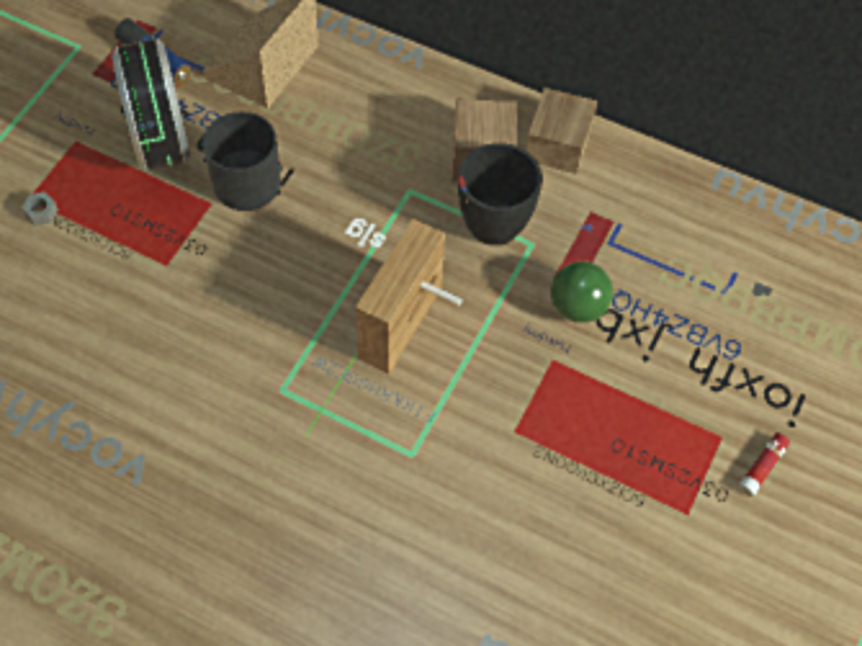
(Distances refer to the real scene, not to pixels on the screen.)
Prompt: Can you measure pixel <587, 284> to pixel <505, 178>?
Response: about 104 millimetres

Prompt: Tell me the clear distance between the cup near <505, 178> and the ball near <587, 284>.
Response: about 39 millimetres

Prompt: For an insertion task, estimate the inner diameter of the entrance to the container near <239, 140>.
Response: about 46 millimetres

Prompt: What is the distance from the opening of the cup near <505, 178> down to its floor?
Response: about 51 millimetres

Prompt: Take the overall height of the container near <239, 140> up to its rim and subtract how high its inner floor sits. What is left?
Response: about 40 millimetres

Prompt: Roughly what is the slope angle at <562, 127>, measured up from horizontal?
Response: about 1°

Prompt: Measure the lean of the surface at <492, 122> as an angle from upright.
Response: about 90°

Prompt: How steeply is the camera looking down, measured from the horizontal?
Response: about 61°

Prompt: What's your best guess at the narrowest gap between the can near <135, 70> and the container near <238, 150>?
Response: about 11 millimetres

